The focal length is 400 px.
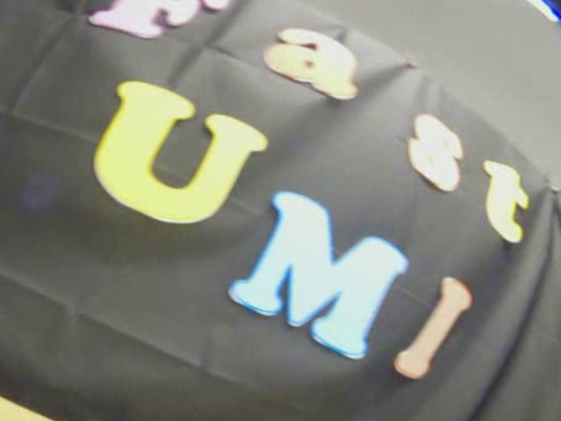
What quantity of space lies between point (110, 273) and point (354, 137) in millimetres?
726

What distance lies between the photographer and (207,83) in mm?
918

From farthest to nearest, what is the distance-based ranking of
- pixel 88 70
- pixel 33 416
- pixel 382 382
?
pixel 382 382 → pixel 88 70 → pixel 33 416

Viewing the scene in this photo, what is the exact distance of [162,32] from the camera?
0.908m

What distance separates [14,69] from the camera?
787 millimetres

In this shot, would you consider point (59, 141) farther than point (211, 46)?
No

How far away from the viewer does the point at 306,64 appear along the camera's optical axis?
1.013 meters

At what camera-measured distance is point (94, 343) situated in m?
0.755

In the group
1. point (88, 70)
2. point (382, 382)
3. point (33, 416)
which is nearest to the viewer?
point (33, 416)

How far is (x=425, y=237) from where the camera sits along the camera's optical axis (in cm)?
104.1

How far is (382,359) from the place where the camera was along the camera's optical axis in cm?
96.9

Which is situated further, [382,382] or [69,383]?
[382,382]

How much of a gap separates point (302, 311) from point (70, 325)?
55.0 centimetres

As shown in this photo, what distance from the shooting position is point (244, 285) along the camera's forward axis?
0.875 metres

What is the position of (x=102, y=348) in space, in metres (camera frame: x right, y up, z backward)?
(-0.391, -0.353, -0.759)

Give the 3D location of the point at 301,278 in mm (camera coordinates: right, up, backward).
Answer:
(52, -175, -919)

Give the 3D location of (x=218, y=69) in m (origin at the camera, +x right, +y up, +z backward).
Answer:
(-0.113, 0.402, -0.932)

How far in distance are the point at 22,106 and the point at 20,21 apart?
33.3 cm

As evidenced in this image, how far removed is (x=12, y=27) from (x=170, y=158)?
628 mm

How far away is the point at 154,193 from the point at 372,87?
71.6cm

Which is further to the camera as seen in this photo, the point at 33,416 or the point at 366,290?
the point at 366,290

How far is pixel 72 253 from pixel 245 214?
0.409 m

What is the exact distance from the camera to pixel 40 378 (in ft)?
2.298
